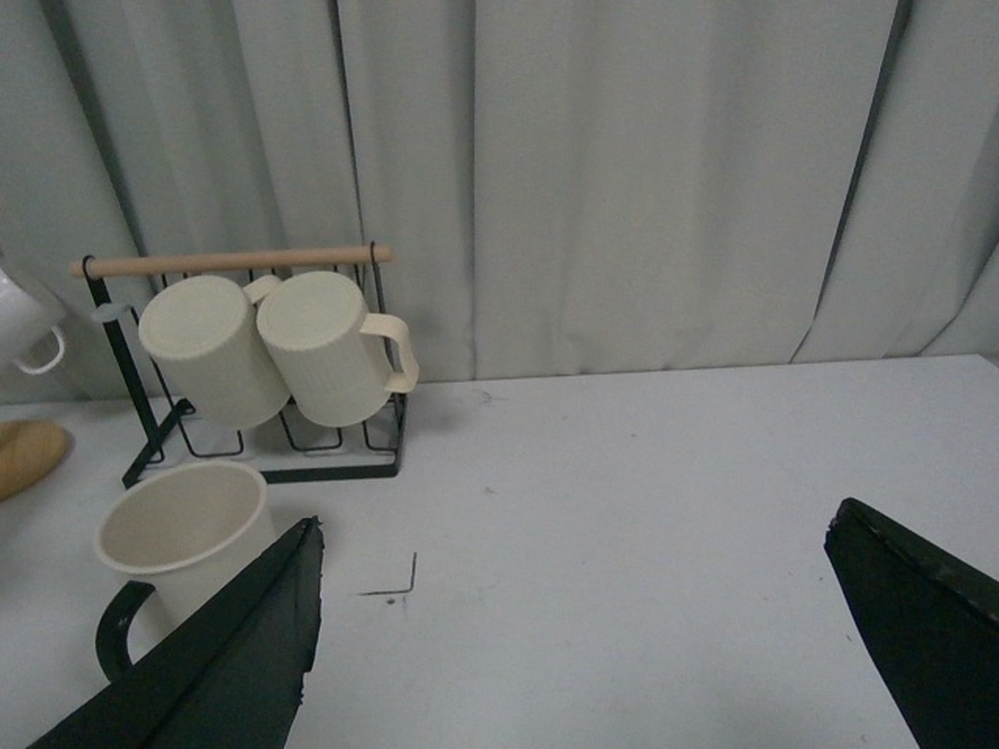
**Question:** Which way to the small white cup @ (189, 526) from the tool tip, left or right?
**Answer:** Left.

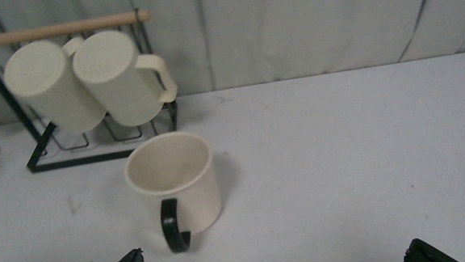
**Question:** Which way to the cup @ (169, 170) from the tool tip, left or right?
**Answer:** Left.

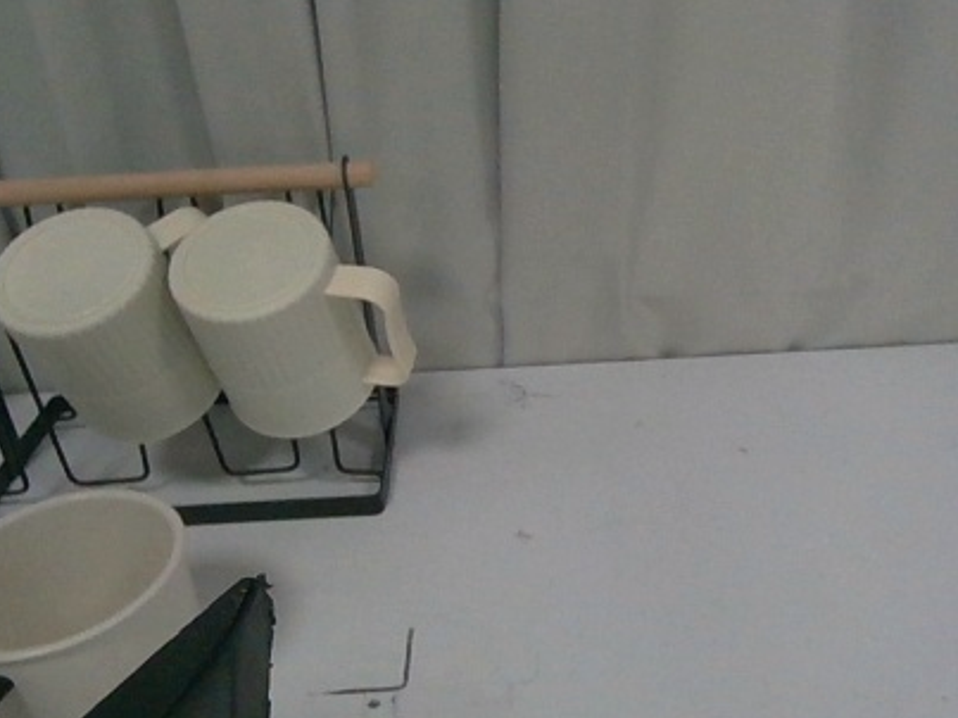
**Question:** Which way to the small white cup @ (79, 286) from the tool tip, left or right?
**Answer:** Left.

